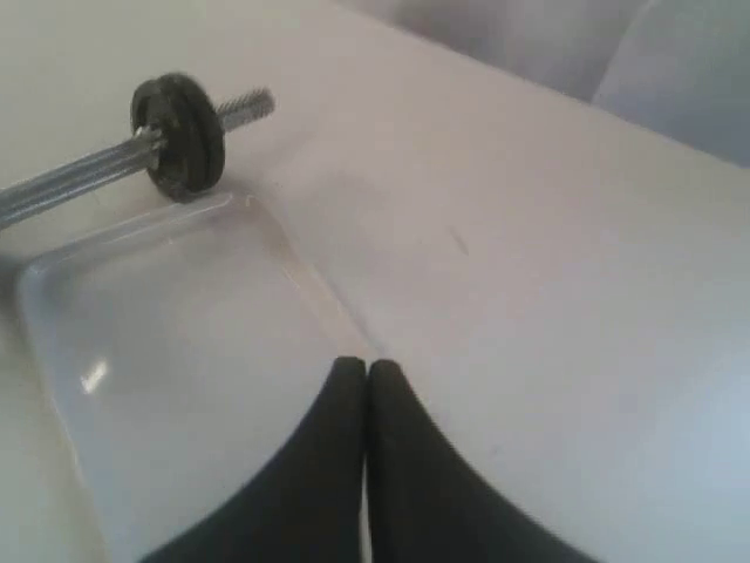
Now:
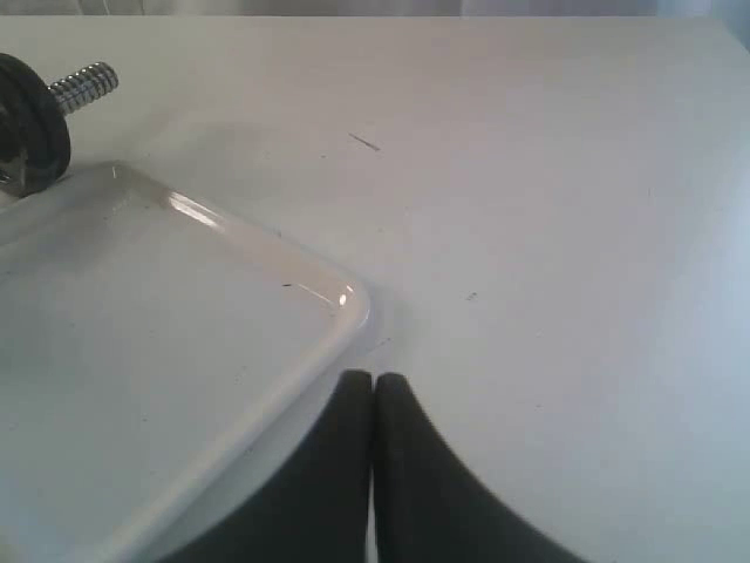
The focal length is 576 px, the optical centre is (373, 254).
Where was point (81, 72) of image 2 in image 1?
[246, 98]
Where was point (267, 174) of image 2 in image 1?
[371, 246]
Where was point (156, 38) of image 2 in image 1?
[308, 36]
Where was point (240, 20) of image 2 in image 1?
[387, 41]
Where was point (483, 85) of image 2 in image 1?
[583, 211]
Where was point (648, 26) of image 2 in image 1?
out of view
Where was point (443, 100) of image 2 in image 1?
[542, 216]
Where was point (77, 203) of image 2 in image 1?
[212, 220]
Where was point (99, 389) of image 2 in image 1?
[202, 423]
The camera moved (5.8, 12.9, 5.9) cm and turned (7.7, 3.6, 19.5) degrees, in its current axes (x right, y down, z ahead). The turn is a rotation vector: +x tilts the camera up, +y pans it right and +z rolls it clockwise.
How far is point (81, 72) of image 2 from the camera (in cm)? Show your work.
Same point in image 1: (246, 98)
Lens distortion: small
Corrected for the turn = (246, 98) rotated by (-7.7, -3.6, -19.5) degrees = (179, 232)
Parallax in y = 232 - 72 = 160 px
Pixels from centre = 232 - 254 = -22 px
Depth = (focal length * move down - pixels from centre * move ahead) / parallax = (576 * 12.9 - (-22) * 5.9) / 160 = (7430.4 - (-129.8)) / 160 = 7560.2 / 160 = 47.3 cm
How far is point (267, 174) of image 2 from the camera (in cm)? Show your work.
Same point in image 1: (371, 246)
Lens distortion: small
Corrected for the turn = (371, 246) rotated by (-7.7, -3.6, -19.5) degrees = (346, 330)
Parallax in y = 330 - 174 = 156 px
Pixels from centre = 330 - 254 = 76 px
Depth = (focal length * move down - pixels from centre * move ahead) / parallax = (576 * 12.9 - 76 * 5.9) / 156 = (7430.4 - 448.4) / 156 = 6982 / 156 = 44.8 cm
